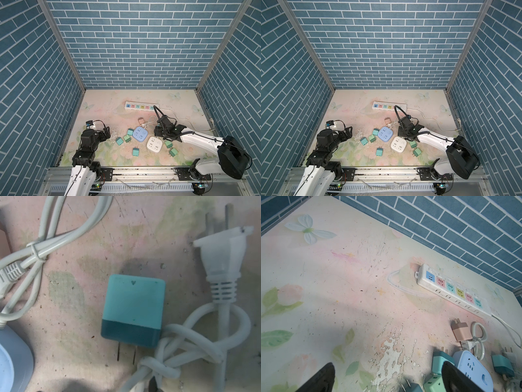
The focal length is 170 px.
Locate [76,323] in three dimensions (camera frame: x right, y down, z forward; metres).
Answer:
(-0.050, 0.026, 0.146)

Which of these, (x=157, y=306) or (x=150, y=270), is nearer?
(x=157, y=306)

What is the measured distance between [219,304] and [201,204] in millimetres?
73

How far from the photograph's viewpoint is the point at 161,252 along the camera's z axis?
146 millimetres

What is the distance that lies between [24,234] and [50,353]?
115 millimetres

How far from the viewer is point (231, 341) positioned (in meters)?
0.13

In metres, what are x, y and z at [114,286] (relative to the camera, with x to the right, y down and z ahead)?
(-0.012, -0.004, 0.121)

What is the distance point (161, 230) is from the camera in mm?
147

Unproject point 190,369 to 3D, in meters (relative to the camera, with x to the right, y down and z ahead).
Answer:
(0.044, 0.055, 0.140)

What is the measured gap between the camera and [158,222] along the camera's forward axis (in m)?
0.15

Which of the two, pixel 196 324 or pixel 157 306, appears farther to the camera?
pixel 196 324

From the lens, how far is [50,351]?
0.15 metres

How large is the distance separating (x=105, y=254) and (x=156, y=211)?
5.2 centimetres

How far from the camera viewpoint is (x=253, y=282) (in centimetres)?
14.2

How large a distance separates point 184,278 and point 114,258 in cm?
5.8

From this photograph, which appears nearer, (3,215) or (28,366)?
(28,366)

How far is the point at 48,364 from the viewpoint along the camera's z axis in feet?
0.48

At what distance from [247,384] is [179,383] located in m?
0.04

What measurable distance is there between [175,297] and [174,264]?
0.03 meters

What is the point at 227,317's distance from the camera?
0.13 metres

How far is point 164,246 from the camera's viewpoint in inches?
5.77
